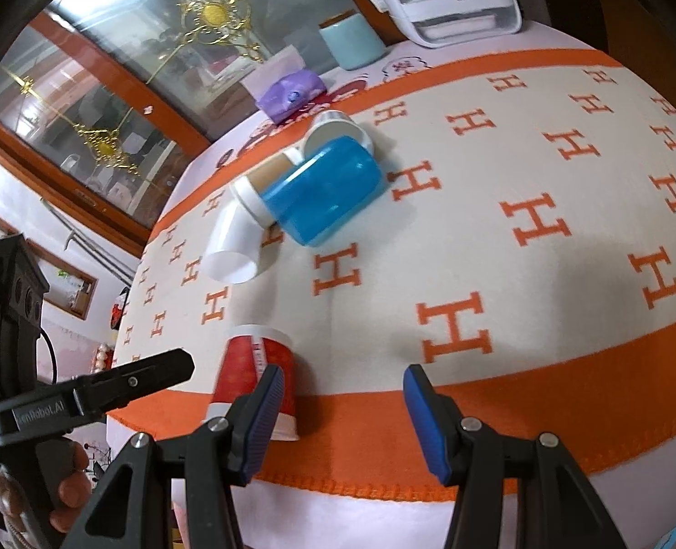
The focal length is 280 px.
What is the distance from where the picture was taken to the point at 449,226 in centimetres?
20.5

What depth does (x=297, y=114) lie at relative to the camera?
486 millimetres

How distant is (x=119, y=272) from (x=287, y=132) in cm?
140.8

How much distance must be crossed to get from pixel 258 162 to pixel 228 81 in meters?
0.419

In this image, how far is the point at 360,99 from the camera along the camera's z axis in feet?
1.265

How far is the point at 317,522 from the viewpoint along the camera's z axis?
0.463 ft

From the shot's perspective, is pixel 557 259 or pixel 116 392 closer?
pixel 116 392

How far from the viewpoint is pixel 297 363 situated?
217 millimetres

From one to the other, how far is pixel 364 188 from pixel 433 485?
237 millimetres

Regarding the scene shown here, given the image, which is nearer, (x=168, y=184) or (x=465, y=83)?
(x=465, y=83)

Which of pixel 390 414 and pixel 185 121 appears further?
pixel 185 121

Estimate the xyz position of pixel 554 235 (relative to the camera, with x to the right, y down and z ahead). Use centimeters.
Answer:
(15.5, -3.2, 15.4)

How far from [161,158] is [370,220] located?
125.2cm

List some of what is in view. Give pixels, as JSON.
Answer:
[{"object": "teal container", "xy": [352, 41]}]

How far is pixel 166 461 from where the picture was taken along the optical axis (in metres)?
0.055

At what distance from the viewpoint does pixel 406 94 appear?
0.332 metres

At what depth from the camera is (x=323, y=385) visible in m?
0.195

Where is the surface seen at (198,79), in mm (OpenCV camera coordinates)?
(-397, -567, 576)
